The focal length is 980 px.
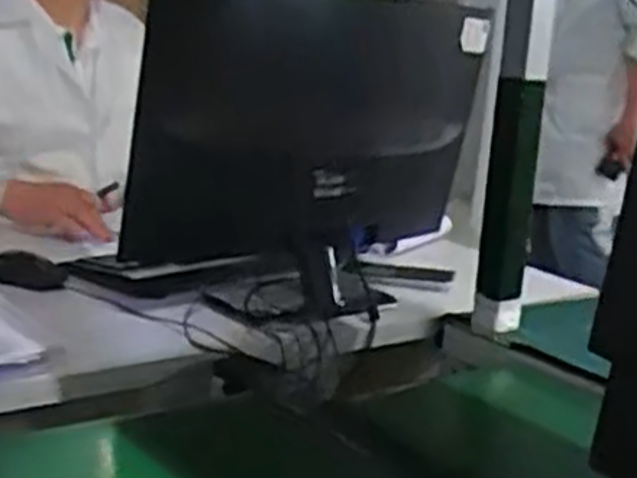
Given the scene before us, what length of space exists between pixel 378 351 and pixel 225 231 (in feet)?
0.752

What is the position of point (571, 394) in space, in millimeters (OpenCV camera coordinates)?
(285, 176, 1098)

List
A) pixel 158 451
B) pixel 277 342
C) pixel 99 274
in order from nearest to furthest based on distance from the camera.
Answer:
pixel 158 451, pixel 277 342, pixel 99 274

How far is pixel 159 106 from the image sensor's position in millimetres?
1074

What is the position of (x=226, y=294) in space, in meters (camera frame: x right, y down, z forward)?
(-0.111, 0.068, 1.183)

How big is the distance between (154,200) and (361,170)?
0.795 feet

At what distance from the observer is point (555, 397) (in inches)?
43.18

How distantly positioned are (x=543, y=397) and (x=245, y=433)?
387 mm

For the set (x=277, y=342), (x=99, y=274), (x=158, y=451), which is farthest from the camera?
(x=99, y=274)

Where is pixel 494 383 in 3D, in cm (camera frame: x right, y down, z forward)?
(19.9, 16.3, 110.3)

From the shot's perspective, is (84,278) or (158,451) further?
(84,278)

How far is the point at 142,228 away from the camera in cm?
114.0

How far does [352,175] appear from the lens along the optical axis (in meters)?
1.153

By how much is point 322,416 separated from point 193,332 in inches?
9.65

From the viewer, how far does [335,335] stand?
1.132m

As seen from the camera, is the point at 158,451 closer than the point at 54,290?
Yes

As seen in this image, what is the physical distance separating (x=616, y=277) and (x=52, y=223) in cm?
97.9

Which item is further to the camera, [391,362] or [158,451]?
[391,362]

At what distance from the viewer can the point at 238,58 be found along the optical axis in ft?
3.535

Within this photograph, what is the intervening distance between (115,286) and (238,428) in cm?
36.3

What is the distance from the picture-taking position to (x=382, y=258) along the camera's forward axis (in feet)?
4.817

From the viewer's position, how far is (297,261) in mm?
1190

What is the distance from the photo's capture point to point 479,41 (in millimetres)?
1238
